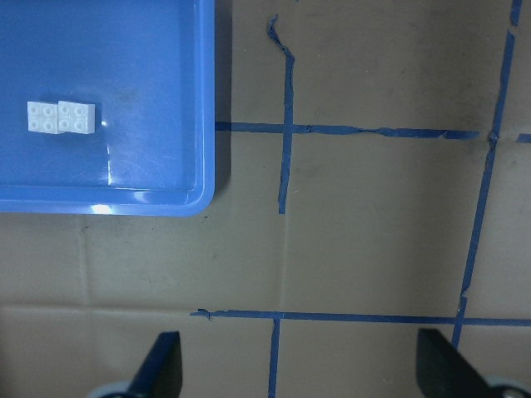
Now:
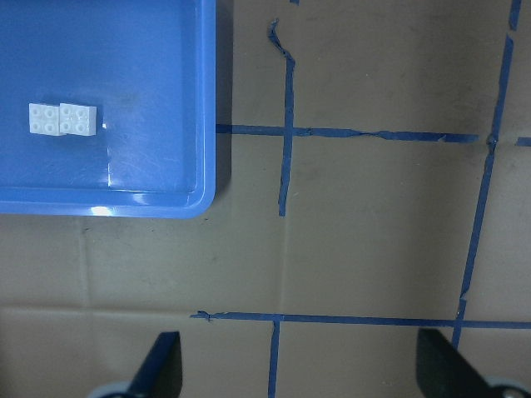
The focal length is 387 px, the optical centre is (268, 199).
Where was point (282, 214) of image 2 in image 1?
[282, 212]
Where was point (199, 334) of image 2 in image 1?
[199, 332]
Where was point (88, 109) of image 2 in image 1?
[87, 107]
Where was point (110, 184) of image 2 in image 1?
[110, 182]
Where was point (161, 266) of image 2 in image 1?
[160, 265]
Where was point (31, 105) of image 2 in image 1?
[29, 103]
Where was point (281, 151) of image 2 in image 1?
[281, 149]
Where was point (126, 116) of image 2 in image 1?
[125, 114]
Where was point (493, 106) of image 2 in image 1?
[493, 102]
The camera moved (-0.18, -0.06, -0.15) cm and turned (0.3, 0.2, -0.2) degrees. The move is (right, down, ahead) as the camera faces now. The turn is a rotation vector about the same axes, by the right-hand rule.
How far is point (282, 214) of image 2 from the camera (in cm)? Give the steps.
Same point in image 1: (282, 212)
Lens distortion: small
Corrected for the turn = (282, 212) rotated by (-0.3, -0.2, 0.2) degrees = (281, 214)
Parallax in x = 281 − 282 = -1 px, too small to triangulate
Depth ≈ 46.7 cm
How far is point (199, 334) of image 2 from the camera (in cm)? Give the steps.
Same point in image 1: (199, 332)
Lens distortion: small
Corrected for the turn = (199, 332) rotated by (-0.3, -0.2, 0.2) degrees = (197, 334)
Parallax in x = 197 − 199 = -2 px, too small to triangulate
Depth ≈ 50.7 cm
